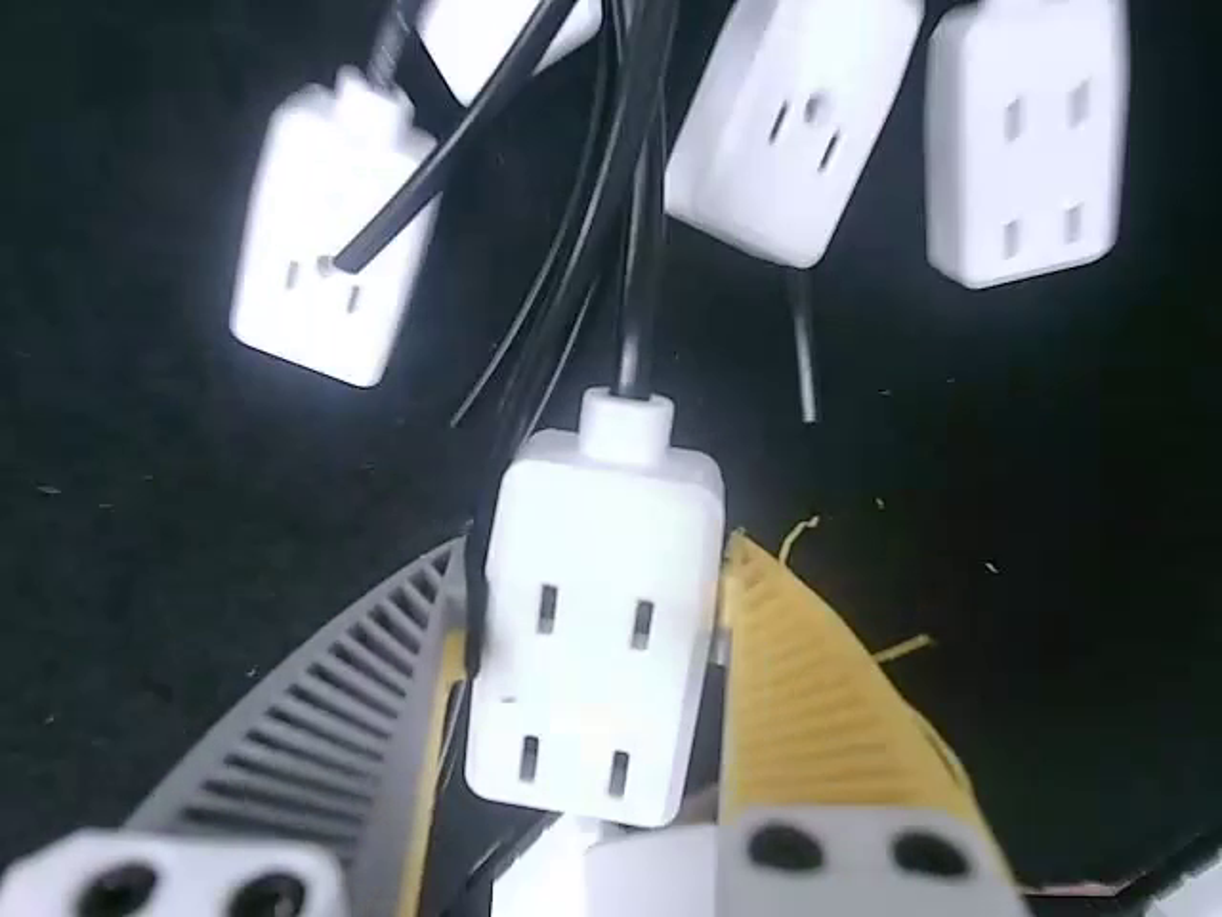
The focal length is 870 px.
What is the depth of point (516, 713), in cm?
13.4
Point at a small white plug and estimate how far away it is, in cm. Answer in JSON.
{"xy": [468, 37], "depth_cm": 14.9}
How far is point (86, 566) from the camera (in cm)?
21.9
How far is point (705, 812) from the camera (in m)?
0.255
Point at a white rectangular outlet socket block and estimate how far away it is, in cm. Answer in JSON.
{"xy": [799, 85], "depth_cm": 14.9}
